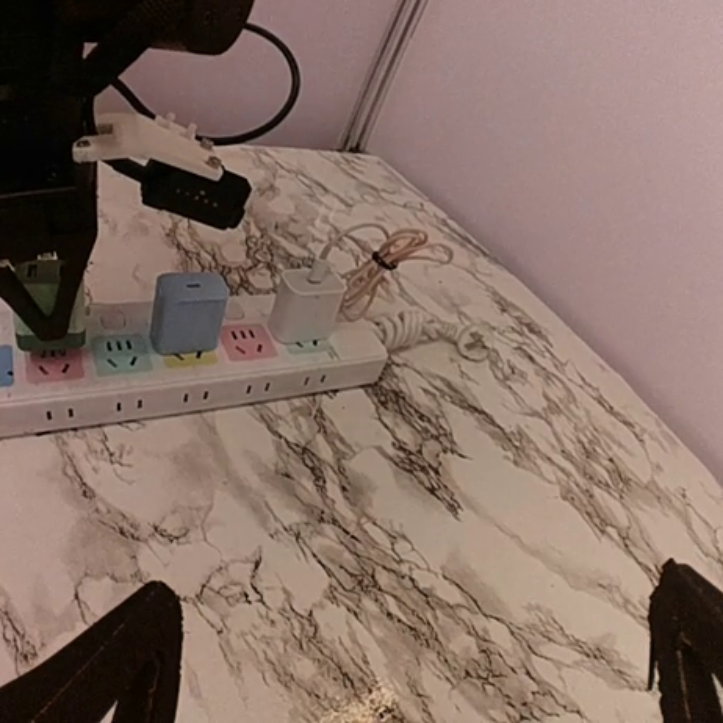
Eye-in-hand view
**Question:** Please report the distance between the lens and the plug @ (312, 293). Use meters.
**Answer:** About 0.342 m.

**Question:** Before I do anything, I need to know how wide the plug @ (312, 293) is. Use meters.
**Answer:** About 0.043 m.

